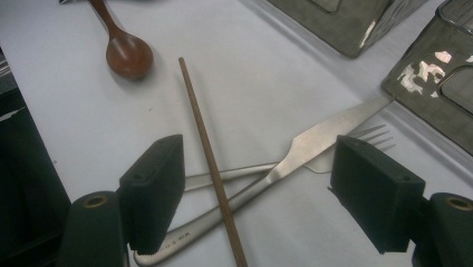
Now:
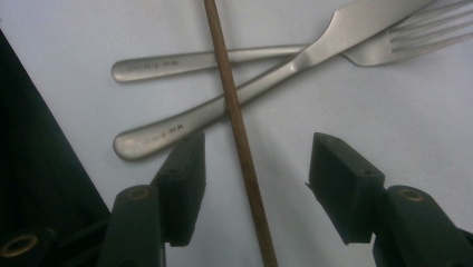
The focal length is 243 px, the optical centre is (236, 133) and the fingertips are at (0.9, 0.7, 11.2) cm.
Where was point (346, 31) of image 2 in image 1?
[302, 151]
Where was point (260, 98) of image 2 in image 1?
[247, 205]
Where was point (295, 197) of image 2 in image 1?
out of view
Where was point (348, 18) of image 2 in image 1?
[303, 142]
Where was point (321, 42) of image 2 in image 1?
[286, 160]
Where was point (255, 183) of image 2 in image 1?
out of view
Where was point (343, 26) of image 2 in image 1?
[299, 147]
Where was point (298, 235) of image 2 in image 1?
out of view
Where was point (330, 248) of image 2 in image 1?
out of view
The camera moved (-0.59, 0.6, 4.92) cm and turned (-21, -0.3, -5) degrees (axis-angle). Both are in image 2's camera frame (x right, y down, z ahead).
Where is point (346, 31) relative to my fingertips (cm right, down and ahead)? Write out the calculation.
Match in image 1: (302, 151)
Lens distortion: small
Without the rotation = (302, 151) rotated by (21, 0.3, 5) degrees = (308, 66)
Parallax in x = 308 − 346 = -38 px
Pixels from centre = 308 − 236 = 72 px
Depth = (focal length × move right − pixels from centre × move ahead) ÷ parallax = (243 × (-0.59) − 72 × 4.92) ÷ (-38) = (-143.37 − 354.24) ÷ (-38) = -497.61 ÷ (-38) = 13.1 cm
Right of the camera = (x − centre x) × depth ÷ focal length = (346 − 236) × 13.1 ÷ 243 = 5.9 cm
Down from the camera = (y − centre y) × depth ÷ focal length = (31 − 133) × 13.1 ÷ 243 = -5.5 cm
Offset = (right, down, depth) − fingertips = (5.9, -5.5, 13.1) − (0.9, 0.7, 11.2) = (5.0, -6.2, 1.9) cm
Would closing now pinch that exact spot? no
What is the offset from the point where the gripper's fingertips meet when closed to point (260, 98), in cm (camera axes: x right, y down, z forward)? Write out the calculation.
Match in image 1: (247, 205)
Lens distortion: small
Without the rotation = (247, 205) rotated by (21, 0.3, 5) degrees = (246, 115)
Parallax in y = 115 − 98 = 17 px
Pixels from centre = 115 − 133 = -18 px
Depth = (focal length × move down − pixels from centre × move ahead) ÷ parallax = (243 × 0.6 − (-18) × 4.92) ÷ 17 = (145.8 − (-88.56)) ÷ 17 = 234.36 ÷ 17 = 13.8 cm
Right of the camera = (x − centre x) × depth ÷ focal length = (260 − 236) × 13.8 ÷ 243 = 1.4 cm
Down from the camera = (y − centre y) × depth ÷ focal length = (98 − 133) × 13.8 ÷ 243 = -2.0 cm
Offset = (right, down, depth) − fingertips = (1.4, -2.0, 13.8) − (0.9, 0.7, 11.2) = (0.5, -2.7, 2.6) cm
Would closing now pinch that exact spot? no
